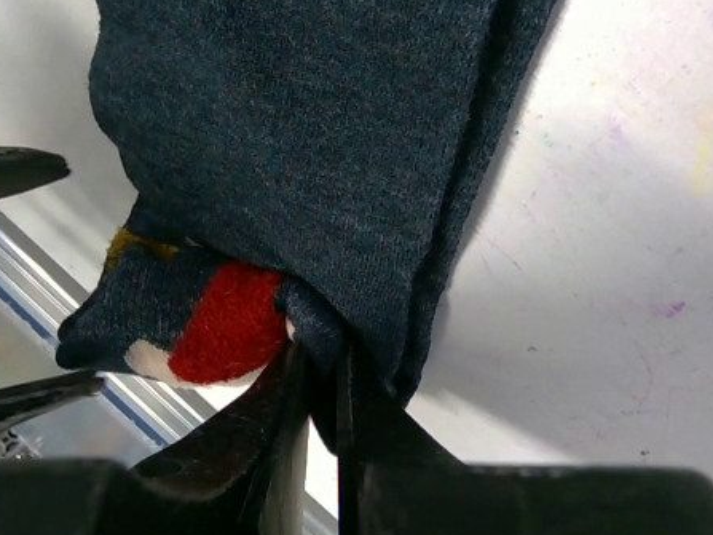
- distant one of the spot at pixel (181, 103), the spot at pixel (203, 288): The spot at pixel (203, 288).
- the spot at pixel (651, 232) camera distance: 9 centimetres.
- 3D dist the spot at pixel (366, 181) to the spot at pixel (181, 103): 4 centimetres.
